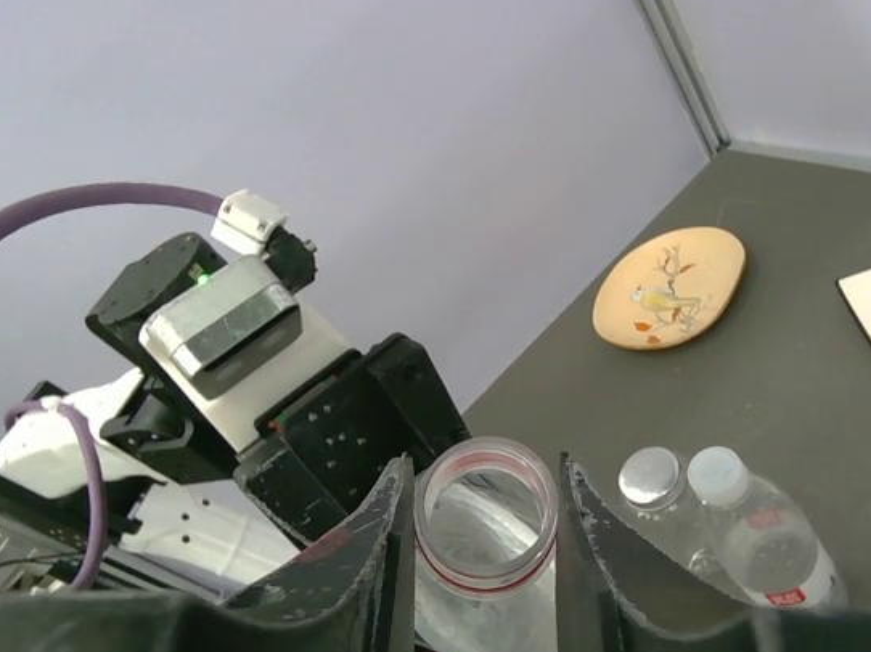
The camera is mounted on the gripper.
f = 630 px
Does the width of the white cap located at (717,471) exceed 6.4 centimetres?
Nope
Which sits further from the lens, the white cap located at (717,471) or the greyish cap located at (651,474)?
The greyish cap
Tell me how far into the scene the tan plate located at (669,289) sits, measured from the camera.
~80.5 centimetres
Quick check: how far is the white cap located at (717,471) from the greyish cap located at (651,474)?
~14.4 centimetres
